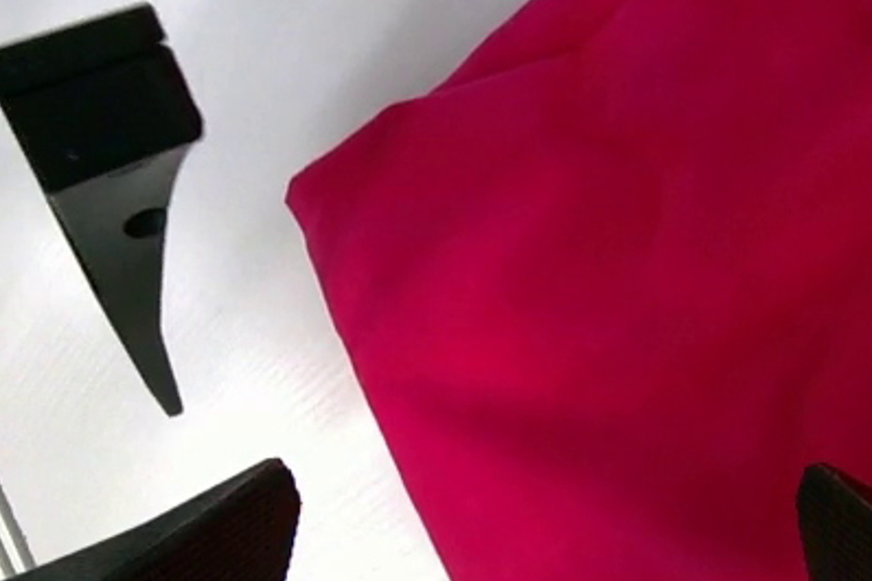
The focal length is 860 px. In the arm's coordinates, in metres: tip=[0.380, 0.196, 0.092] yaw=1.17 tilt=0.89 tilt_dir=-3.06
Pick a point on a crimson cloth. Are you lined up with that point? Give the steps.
Crimson cloth: at (857, 169)
Where the gripper would land, going straight down: (647, 440)
Offset right in the picture ≈ 0.040 m
Offset up in the picture ≈ 0.056 m
Picture right, in the arm's axes = (cos(yaw), sin(yaw)) = (cos(1.17), sin(1.17)) = (0.390, 0.921)
Picture up, in the arm's axes = (-sin(yaw), cos(yaw)) = (-0.921, 0.390)
Move = offset right * picture right + offset up * picture up = 0.040 * (0.390, 0.921) + 0.056 * (-0.921, 0.390) = (-0.036, 0.059) m
Target = tip + move = (0.380, 0.196) + (-0.036, 0.059) = (0.344, 0.255) m
Length of the move = sqrt((-0.036)^2 + 0.059^2) = 0.069 m
Lined up (within 0.02 m)? 0.069 >= 0.02, so no
